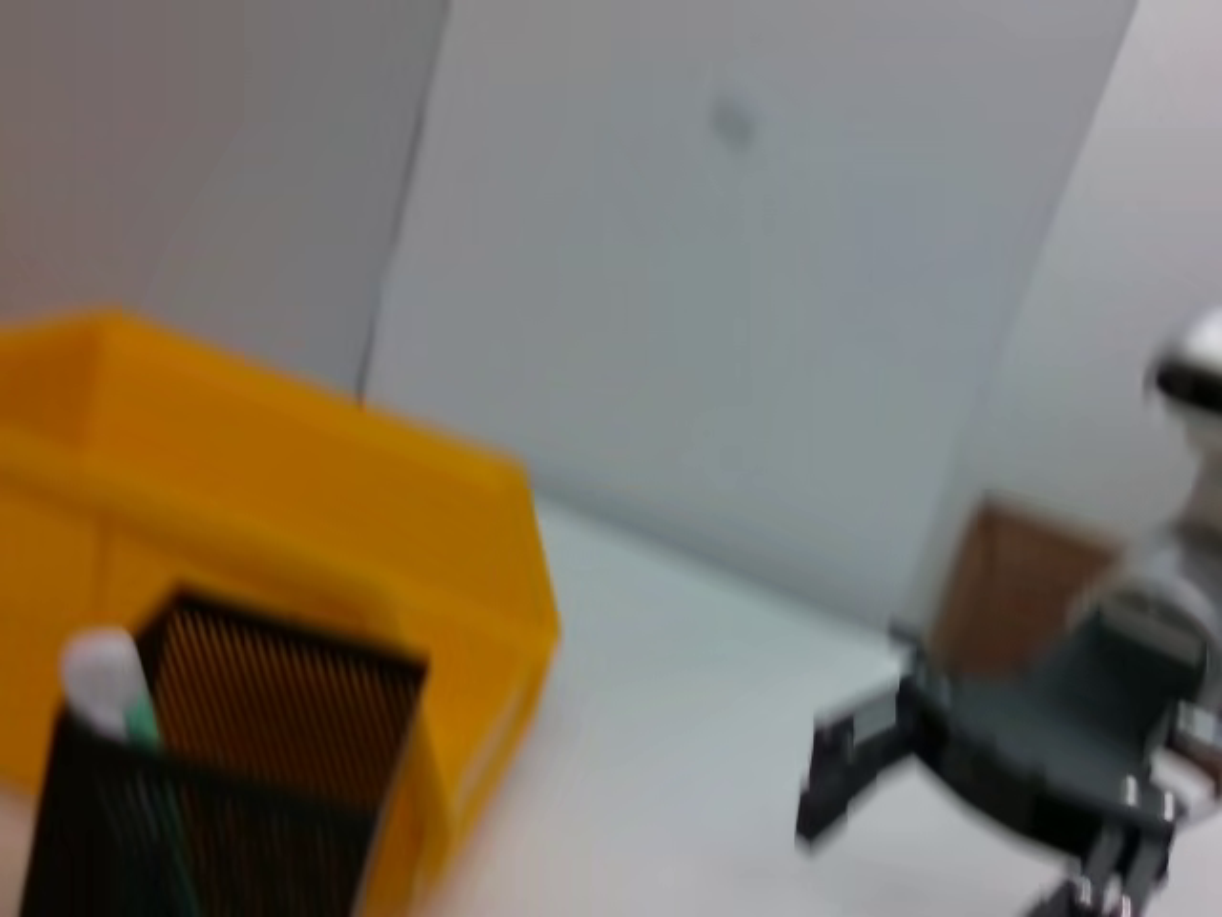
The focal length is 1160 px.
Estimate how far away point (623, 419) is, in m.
0.796
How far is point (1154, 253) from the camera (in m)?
1.617
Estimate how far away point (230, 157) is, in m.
0.605
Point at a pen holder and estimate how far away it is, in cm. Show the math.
Location: (249, 816)
Edges: (54, 741), (378, 822)
Apparent size = √((378 − 54)² + (822 − 741)²) = 334 px
Real size ≈ 7.0 cm
Depth = focal length × real size ÷ apparent size = 1160 × 7.0 ÷ 334 = 24.3 cm
